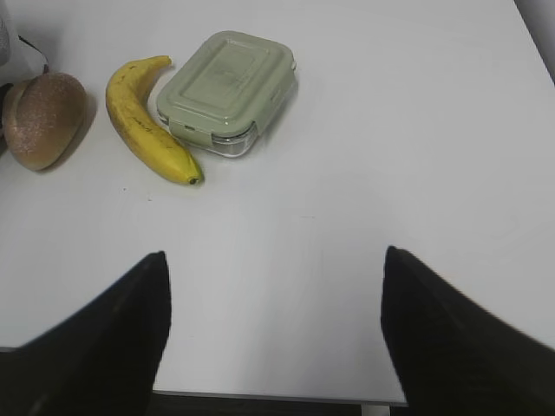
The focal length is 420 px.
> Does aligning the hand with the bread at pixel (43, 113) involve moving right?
Nope.
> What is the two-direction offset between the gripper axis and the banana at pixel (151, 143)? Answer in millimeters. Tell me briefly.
Shift 112mm to the left and 51mm down.
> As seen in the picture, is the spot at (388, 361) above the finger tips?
Nope.
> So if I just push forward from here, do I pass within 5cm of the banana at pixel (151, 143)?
Nope.
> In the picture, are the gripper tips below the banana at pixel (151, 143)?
Yep.
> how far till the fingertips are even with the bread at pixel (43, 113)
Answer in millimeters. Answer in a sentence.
To be level with the bread at pixel (43, 113), the gripper must still advance 304mm.
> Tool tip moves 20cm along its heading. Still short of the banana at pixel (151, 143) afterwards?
Yep.
